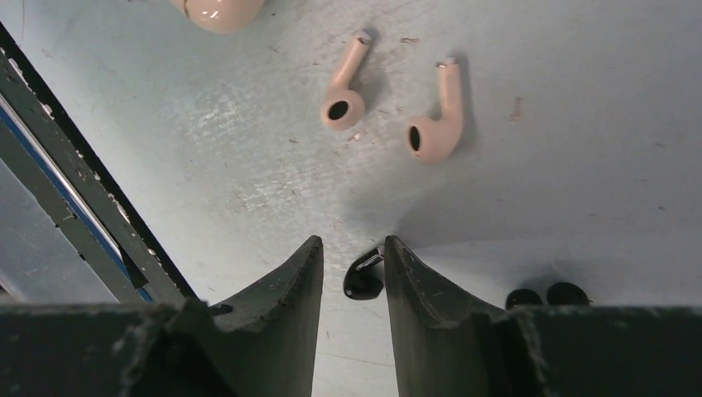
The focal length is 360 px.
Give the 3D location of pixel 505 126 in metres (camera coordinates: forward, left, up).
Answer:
(0.106, -0.045, 0.022)

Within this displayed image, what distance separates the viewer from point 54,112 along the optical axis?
22.4cm

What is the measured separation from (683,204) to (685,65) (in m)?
0.04

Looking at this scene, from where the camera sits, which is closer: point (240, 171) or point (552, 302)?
point (552, 302)

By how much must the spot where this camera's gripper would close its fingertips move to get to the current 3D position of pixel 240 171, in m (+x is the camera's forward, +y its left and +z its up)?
(0.022, 0.054, 0.031)

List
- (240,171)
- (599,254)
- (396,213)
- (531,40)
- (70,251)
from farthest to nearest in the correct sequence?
(70,251) → (240,171) → (396,213) → (599,254) → (531,40)

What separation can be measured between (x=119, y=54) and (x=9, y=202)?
0.29 m

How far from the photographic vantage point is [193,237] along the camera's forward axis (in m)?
0.23

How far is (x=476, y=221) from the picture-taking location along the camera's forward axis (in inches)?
5.01

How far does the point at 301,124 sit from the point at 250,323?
0.09m

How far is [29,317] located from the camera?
3.4cm

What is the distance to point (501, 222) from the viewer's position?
123 mm

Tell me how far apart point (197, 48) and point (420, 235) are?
0.12 m

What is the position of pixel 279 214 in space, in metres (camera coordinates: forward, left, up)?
(0.175, 0.037, -0.008)

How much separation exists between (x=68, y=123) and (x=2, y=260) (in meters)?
0.43

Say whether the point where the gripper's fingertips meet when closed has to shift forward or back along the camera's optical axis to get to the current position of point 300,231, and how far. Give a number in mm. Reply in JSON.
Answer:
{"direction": "forward", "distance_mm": 25}

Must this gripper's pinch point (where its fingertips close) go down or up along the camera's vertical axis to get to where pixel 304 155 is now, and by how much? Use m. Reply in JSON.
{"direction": "up", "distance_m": 0.036}

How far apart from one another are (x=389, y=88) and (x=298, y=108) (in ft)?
0.13

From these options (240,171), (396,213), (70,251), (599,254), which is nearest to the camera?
(599,254)

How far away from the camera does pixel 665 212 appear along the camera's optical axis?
0.10 m

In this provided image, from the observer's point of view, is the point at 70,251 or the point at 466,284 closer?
the point at 466,284

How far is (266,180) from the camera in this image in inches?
6.54

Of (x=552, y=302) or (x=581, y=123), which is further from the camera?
(x=552, y=302)

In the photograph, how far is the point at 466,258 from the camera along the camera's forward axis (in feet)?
0.45

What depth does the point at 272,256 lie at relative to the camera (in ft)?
0.64

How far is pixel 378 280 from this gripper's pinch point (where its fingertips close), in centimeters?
2.9

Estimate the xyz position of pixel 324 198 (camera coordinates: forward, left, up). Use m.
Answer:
(0.155, 0.013, 0.000)
